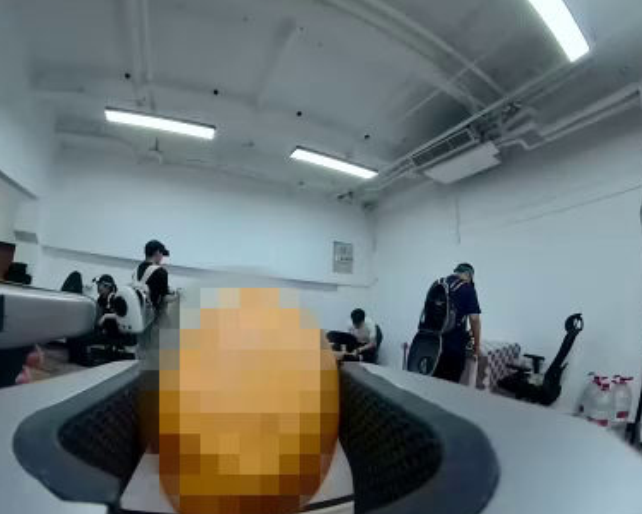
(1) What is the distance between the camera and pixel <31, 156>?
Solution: Maybe 2.05 m.
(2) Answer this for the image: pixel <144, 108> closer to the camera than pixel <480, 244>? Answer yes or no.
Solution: Yes
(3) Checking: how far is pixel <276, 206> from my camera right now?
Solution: Close to 4.83 m.
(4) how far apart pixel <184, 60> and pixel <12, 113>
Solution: I get 2.37 m.
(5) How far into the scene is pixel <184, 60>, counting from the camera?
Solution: It's about 2.23 m away.
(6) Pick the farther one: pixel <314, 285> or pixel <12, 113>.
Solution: It's pixel <314, 285>.
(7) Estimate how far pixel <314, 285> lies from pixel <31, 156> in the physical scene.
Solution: About 5.30 m.
